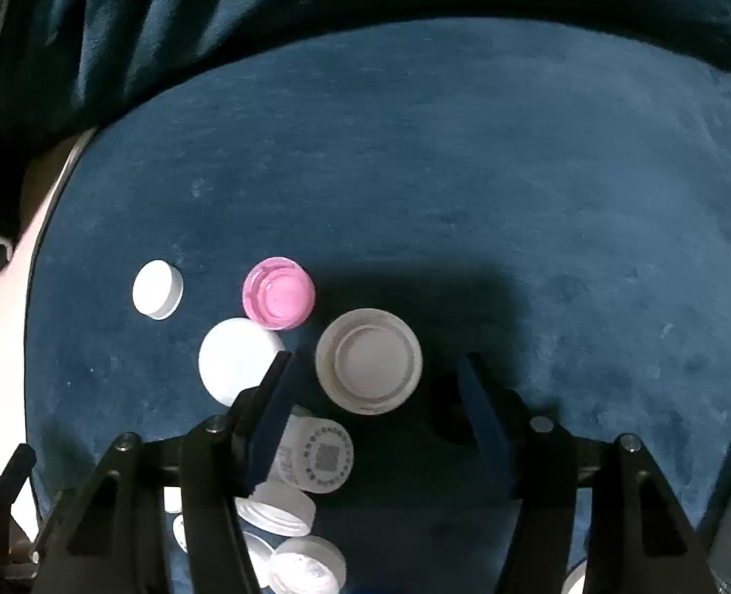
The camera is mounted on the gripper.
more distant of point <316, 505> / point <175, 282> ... point <175, 282>
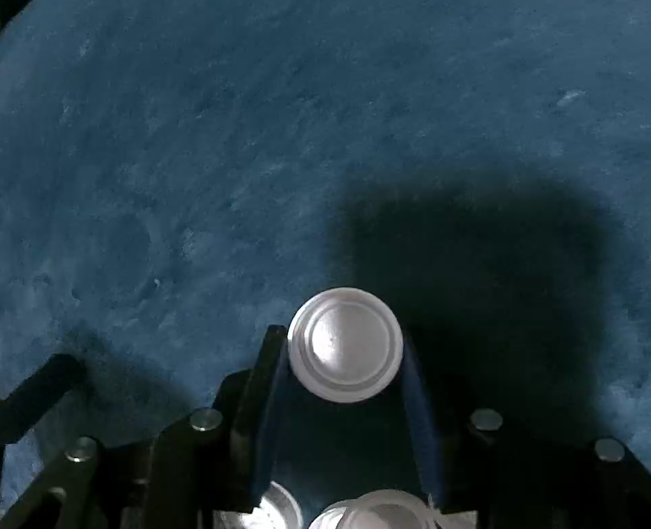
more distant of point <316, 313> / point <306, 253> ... point <306, 253>
